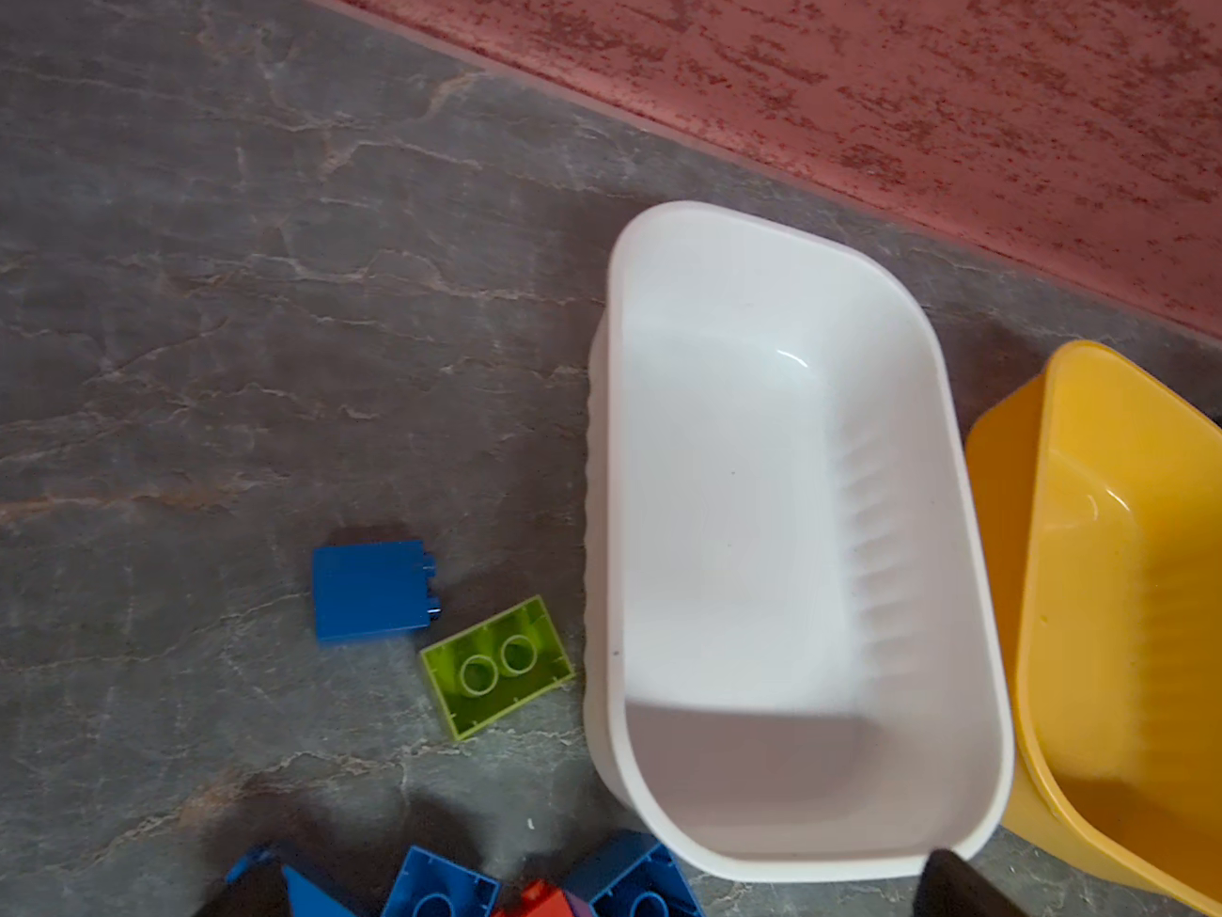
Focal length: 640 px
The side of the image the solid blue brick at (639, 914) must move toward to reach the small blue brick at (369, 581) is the left.
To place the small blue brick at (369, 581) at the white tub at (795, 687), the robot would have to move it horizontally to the right in the image.
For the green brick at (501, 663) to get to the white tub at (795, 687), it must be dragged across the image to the right.
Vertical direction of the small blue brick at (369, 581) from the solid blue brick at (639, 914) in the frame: up
